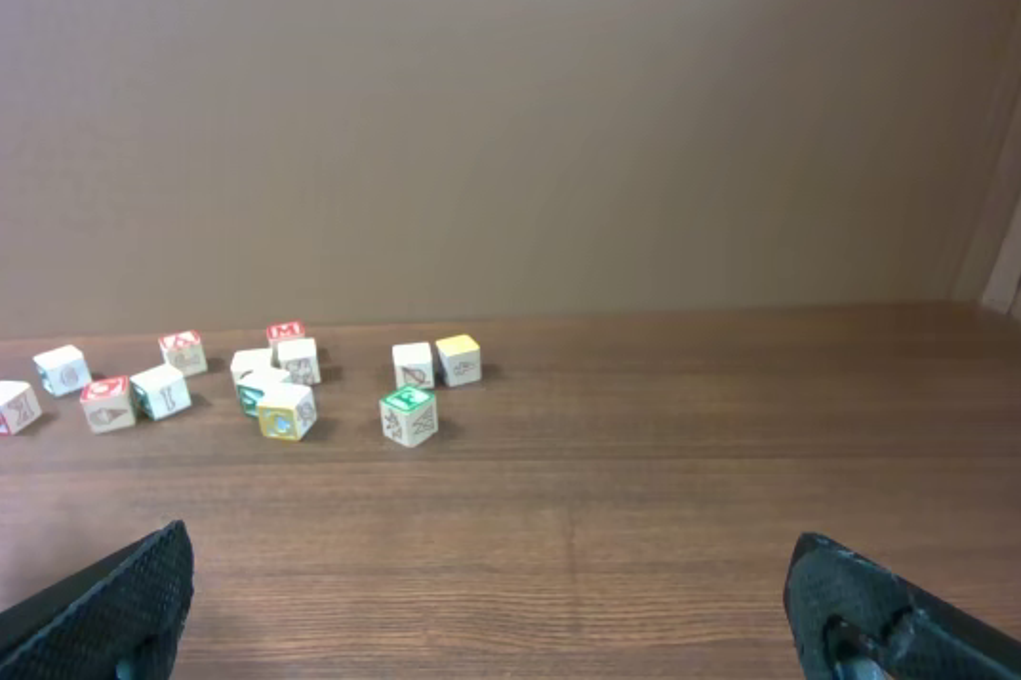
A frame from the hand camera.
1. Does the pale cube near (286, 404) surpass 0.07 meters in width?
no
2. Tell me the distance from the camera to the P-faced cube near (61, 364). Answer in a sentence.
Relative to the camera, the P-faced cube near (61, 364) sits at a depth of 0.512 meters.
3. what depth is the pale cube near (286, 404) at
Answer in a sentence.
The pale cube near (286, 404) appears at a camera distance of 0.442 meters.
